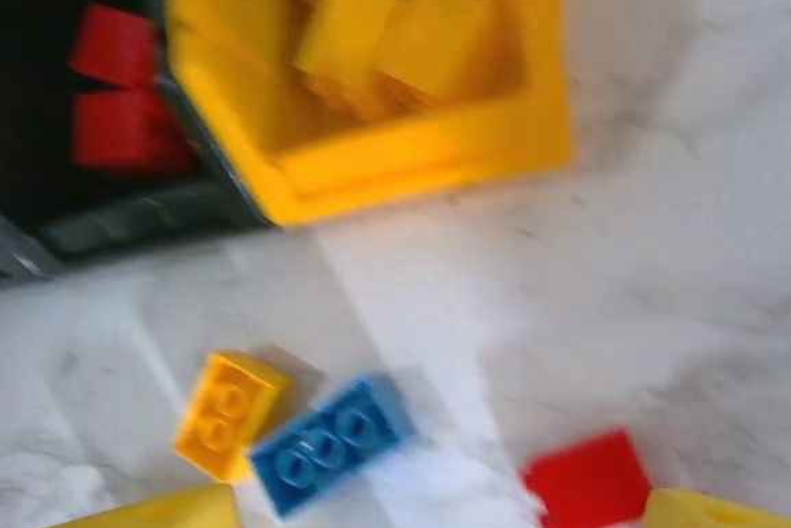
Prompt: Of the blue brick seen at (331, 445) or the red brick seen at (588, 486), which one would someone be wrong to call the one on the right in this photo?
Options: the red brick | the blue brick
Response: the blue brick

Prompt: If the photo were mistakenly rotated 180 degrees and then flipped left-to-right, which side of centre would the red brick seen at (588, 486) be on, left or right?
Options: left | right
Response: right

